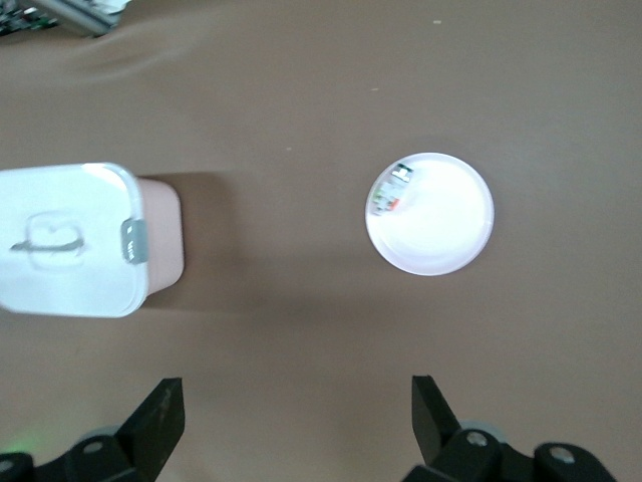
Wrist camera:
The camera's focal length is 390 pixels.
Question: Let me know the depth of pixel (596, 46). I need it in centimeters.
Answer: The depth of pixel (596, 46) is 51.6 cm.

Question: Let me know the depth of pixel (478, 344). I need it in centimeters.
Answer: The depth of pixel (478, 344) is 59.6 cm.

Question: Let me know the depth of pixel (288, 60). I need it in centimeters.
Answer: The depth of pixel (288, 60) is 63.9 cm.

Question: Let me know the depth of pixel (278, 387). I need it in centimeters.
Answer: The depth of pixel (278, 387) is 70.3 cm.

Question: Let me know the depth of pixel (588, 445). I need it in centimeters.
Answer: The depth of pixel (588, 445) is 56.6 cm.

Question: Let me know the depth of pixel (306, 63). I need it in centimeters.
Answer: The depth of pixel (306, 63) is 63.1 cm.

